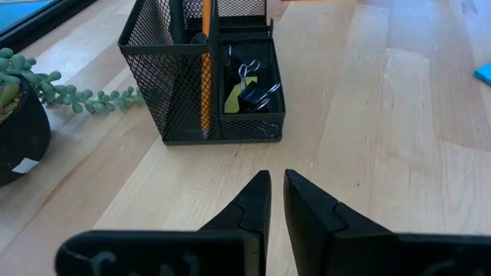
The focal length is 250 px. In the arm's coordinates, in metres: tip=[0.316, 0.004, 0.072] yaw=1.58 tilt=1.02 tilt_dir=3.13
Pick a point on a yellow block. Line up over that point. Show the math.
Yellow block: at (232, 98)
Where the gripper would land: (259, 240)
Offset right in the picture ≈ -0.022 m
Offset up in the picture ≈ 0.120 m
Picture right, in the arm's axes = (cos(yaw), sin(yaw)) = (cos(1.58), sin(1.58)) = (-0.009, 1.000)
Picture up, in the arm's axes = (-sin(yaw), cos(yaw)) = (-1.000, -0.009)
Move = offset right × picture right + offset up × picture up = -0.022 × (-0.009, 1.000) + 0.120 × (-1.000, -0.009) = (-0.120, -0.023) m
Target = tip + move = (0.316, 0.004) + (-0.120, -0.023) = (0.196, -0.019) m
Distance to move = √((-0.120)² + (-0.023)²) = 0.122 m
Lined up before moving (within 0.02 m)? 0.122 ≥ 0.02, so no
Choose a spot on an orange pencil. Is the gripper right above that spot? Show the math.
Orange pencil: at (205, 73)
Where the gripper would land: (259, 240)
Offset right in the picture ≈ -0.038 m
Offset up in the picture ≈ 0.086 m
Picture right, in the arm's axes = (cos(yaw), sin(yaw)) = (cos(1.58), sin(1.58)) = (-0.009, 1.000)
Picture up, in the arm's axes = (-sin(yaw), cos(yaw)) = (-1.000, -0.009)
Move = offset right × picture right + offset up × picture up = -0.038 × (-0.009, 1.000) + 0.086 × (-1.000, -0.009) = (-0.086, -0.039) m
Target = tip + move = (0.316, 0.004) + (-0.086, -0.039) = (0.230, -0.035) m
Distance to move = √((-0.086)² + (-0.039)²) = 0.094 m
Lined up (within 0.02 m)? 0.094 ≥ 0.02, so no
